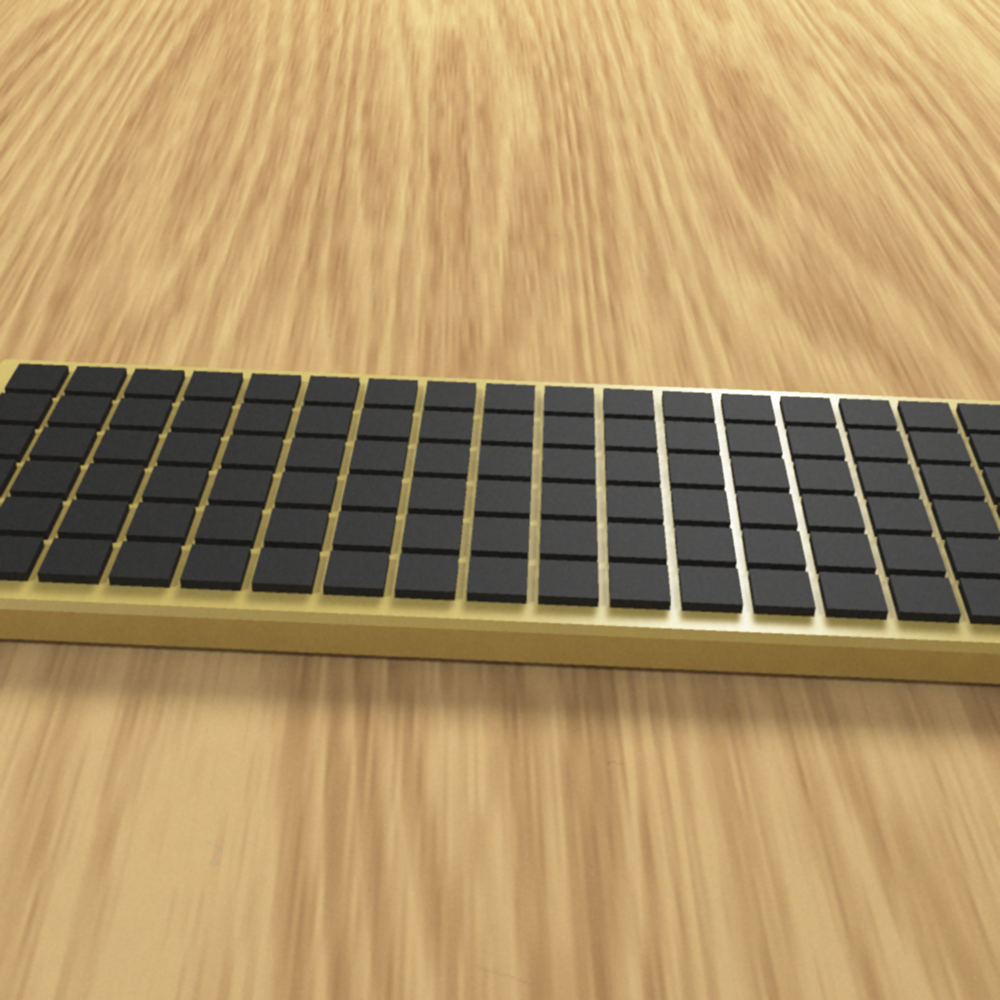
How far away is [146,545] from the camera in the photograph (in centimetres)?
41.9

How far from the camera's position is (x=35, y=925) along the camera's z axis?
1.089 ft

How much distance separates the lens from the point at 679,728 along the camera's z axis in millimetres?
389

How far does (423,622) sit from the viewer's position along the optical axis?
0.40 m

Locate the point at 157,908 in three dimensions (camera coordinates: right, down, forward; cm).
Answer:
(-7.5, 9.0, 33.7)

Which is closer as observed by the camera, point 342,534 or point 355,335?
point 342,534

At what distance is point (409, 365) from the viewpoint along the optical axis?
540 millimetres

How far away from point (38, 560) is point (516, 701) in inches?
5.35

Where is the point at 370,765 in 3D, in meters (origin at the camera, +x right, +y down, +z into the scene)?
(-0.032, 0.065, 0.375)

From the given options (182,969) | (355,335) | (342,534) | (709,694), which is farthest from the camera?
(355,335)

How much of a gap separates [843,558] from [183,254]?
310mm

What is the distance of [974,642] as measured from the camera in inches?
15.69

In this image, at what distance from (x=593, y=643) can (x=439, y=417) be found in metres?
0.11

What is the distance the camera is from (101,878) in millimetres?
343

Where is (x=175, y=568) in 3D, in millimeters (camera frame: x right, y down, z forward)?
(-88, 18, 414)

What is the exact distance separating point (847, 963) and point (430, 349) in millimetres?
287

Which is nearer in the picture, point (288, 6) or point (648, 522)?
point (648, 522)

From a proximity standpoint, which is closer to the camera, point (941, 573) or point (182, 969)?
point (182, 969)

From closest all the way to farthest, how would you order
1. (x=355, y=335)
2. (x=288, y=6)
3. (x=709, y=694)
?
(x=709, y=694) < (x=355, y=335) < (x=288, y=6)

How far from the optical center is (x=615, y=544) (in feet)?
1.39

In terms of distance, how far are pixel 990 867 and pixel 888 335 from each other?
0.26 metres

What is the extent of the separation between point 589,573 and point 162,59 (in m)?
0.50

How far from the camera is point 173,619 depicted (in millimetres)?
402
